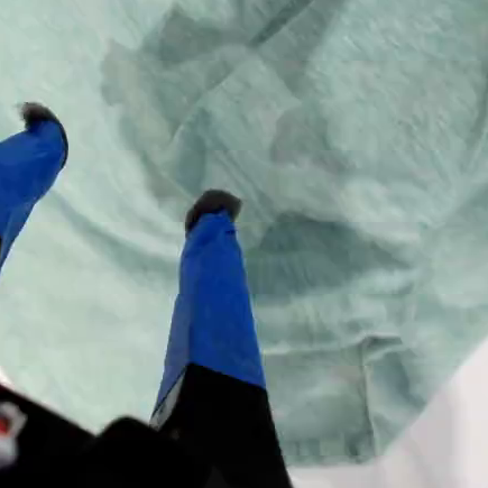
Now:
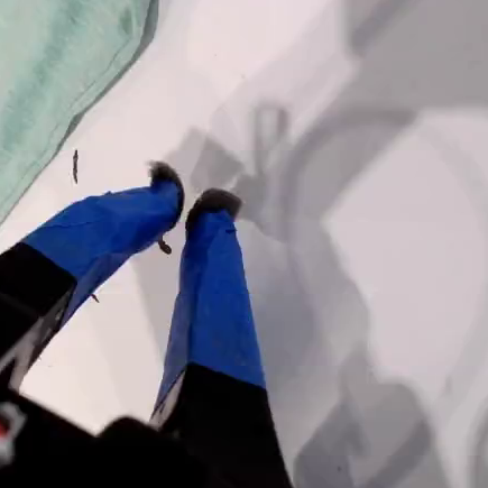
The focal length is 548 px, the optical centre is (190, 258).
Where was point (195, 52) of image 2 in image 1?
[427, 457]
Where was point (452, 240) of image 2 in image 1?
out of view
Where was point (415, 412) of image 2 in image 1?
out of view
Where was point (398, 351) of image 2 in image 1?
out of view
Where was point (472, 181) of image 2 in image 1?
out of view
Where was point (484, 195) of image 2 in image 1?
out of view
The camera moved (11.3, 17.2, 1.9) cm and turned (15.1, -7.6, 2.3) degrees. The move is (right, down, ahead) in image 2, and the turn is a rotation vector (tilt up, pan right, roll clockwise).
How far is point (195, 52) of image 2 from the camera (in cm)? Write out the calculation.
Same point in image 1: (427, 457)
Lens distortion: small
Without the rotation = (427, 457) rotated by (-15.1, 7.6, -2.3) degrees = (579, 654)
Disparity in y = 654 − 52 = 602 px
Pixels from centre = 654 − 258 = 396 px
Depth = (focal length × move down − pixels from centre × move ahead) / disparity = (548 × 17.2 − 396 × 1.9) / 602 = (9425.6 − 752.4) / 602 = 8673.2 / 602 = 14.4 cm
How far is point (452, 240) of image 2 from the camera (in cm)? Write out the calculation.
Same point in image 1: out of view, so can't triangulate
Depth by eye ≈ 12.3 cm
